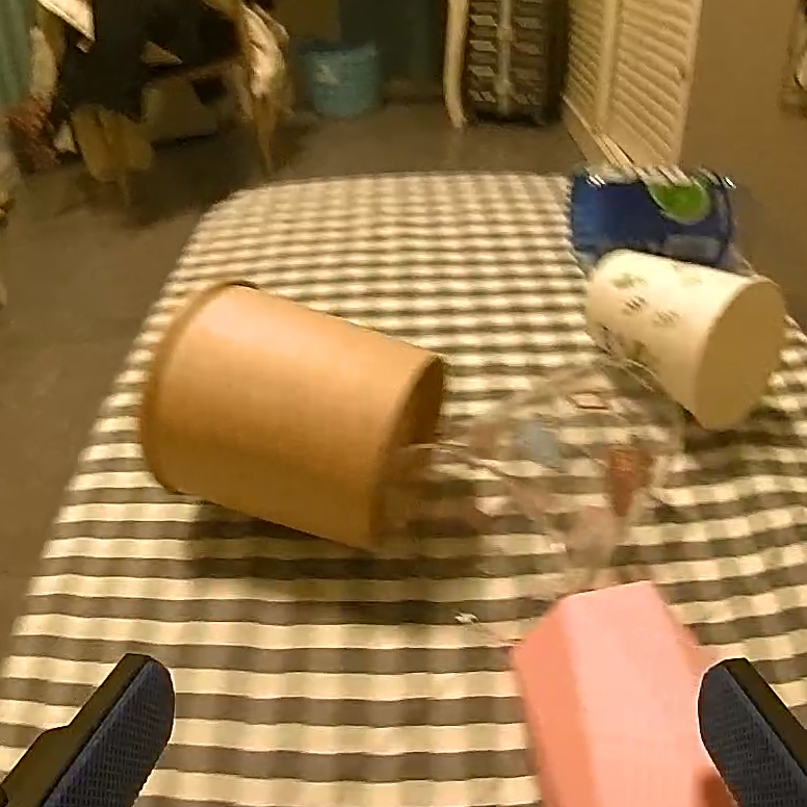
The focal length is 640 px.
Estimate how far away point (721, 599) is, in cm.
21.7
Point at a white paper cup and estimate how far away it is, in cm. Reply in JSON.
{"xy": [704, 329], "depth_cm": 23.2}
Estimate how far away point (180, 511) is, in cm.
25.0
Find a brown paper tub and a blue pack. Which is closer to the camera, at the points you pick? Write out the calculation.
Brown paper tub: pixel (277, 409), depth ~ 19.3 cm
Blue pack: pixel (669, 211), depth ~ 33.2 cm
Comparison: 19.3 < 33.2
Answer: brown paper tub
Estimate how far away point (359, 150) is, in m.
1.913
